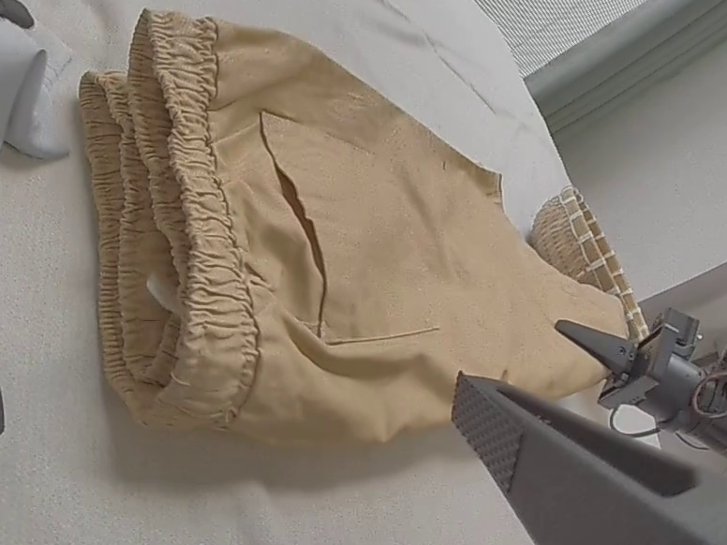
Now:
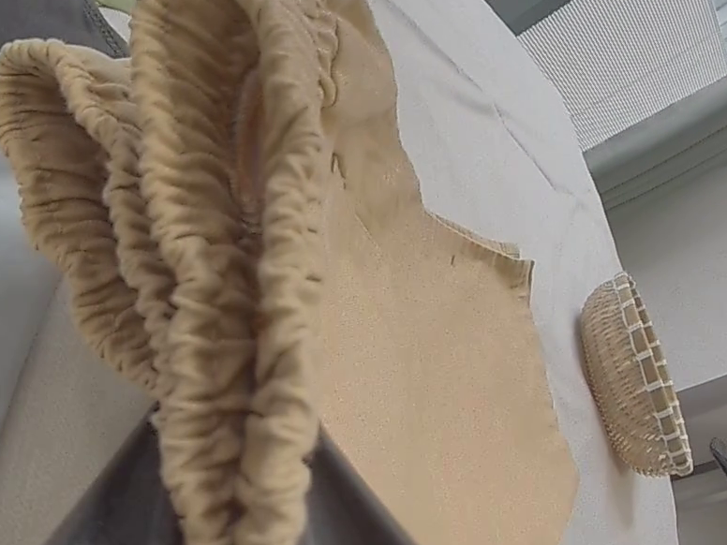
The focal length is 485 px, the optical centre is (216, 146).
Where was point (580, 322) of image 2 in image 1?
[531, 237]
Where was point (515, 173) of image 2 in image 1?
[452, 100]
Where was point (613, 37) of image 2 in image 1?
out of view
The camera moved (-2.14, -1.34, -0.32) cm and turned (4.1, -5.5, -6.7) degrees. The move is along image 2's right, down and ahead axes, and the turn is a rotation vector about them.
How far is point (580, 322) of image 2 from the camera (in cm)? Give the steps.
Match in image 1: (531, 237)
Lens distortion: too large to triangulate
Depth ≈ 49.1 cm
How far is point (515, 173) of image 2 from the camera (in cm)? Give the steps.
Match in image 1: (452, 100)
Lens distortion: too large to triangulate
Depth ≈ 57.1 cm
